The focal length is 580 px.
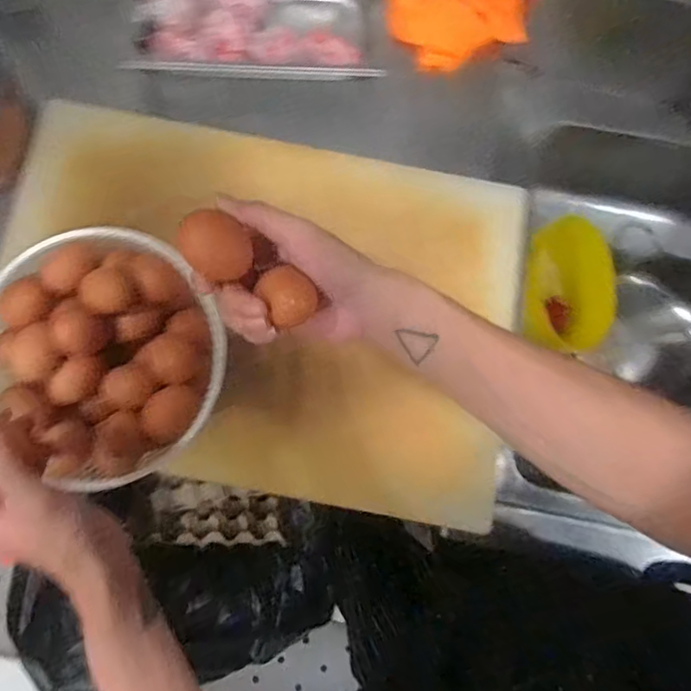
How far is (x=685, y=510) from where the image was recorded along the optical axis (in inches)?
15.88

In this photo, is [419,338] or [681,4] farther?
[681,4]

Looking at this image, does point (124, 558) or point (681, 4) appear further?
point (681, 4)

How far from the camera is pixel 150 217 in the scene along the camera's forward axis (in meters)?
0.724

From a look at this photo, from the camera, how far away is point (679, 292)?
1.068 metres

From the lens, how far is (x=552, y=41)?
0.757 metres

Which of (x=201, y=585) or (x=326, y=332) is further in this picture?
(x=201, y=585)

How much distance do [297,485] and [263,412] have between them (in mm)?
90

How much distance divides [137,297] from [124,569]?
0.235 meters

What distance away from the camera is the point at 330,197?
0.737 meters

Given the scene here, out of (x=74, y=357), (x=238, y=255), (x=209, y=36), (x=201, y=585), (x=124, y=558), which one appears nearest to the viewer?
(x=238, y=255)

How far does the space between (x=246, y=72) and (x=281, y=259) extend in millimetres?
384

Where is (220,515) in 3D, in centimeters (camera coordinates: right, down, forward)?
(-22.0, 28.6, 103.4)

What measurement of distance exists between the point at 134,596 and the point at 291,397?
10.64 inches

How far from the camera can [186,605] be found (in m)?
0.926

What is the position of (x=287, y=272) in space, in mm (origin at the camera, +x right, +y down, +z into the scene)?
(-41, -51, 394)

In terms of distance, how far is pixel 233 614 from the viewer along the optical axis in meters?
0.925

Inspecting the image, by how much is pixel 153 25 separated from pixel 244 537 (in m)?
0.784

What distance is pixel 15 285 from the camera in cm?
51.2

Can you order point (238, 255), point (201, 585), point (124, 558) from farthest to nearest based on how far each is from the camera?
point (201, 585), point (124, 558), point (238, 255)

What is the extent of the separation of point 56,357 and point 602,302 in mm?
811

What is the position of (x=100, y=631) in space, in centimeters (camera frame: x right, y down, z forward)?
(-16.2, 18.4, 39.6)

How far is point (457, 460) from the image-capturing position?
66.4 centimetres
